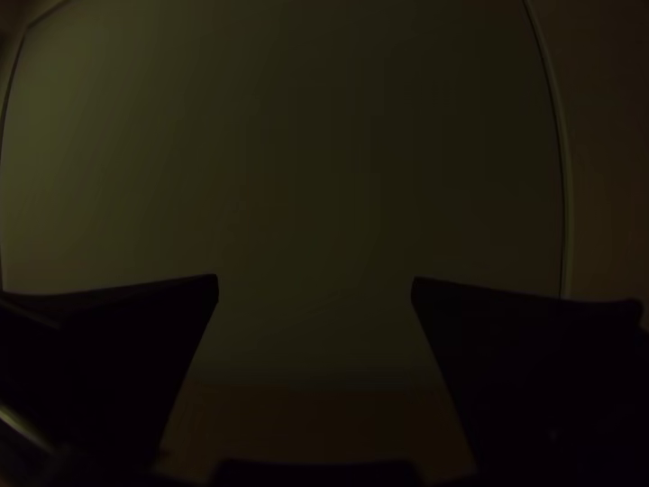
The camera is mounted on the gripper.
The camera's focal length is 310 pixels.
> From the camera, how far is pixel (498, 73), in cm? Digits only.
55.2
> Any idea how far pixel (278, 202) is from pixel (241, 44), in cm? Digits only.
38.6
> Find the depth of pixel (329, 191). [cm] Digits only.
59.3
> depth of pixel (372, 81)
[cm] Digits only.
57.4
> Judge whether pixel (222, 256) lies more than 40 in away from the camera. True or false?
False.
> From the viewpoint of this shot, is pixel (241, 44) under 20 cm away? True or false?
False.
